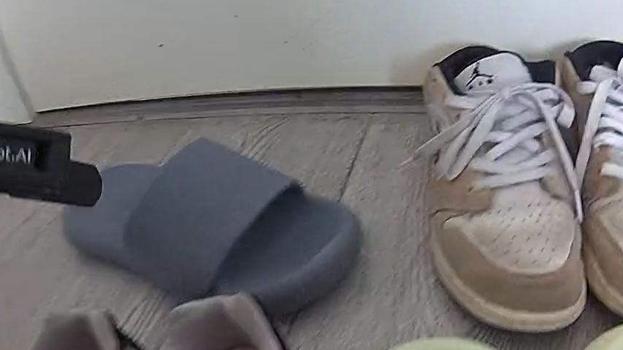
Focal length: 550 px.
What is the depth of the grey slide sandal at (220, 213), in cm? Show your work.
True span ~ 10.5 cm
Edge pixels: (179, 299), (248, 158)
Span in pixels = sqrt((248 - 179)**2 + (299 - 158)**2) = 157 px
Distance from the camera = focal length * true span / span in pixels = 550 * 10.5 / 157 = 36.8 cm
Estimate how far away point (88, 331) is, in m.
0.271
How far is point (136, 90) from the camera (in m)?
0.608
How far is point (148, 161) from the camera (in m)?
0.534
